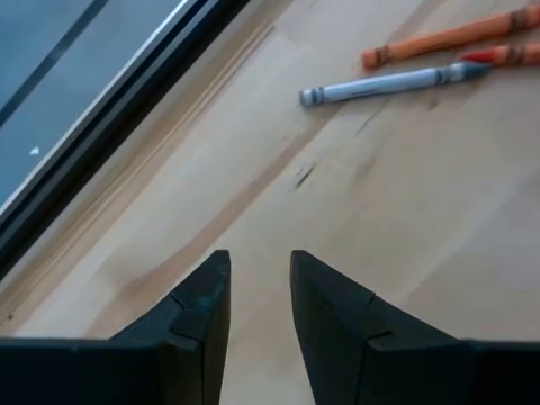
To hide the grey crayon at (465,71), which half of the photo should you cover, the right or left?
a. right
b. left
a

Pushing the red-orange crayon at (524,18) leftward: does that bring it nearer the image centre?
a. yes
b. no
a

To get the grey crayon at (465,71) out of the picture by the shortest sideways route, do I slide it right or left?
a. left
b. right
b

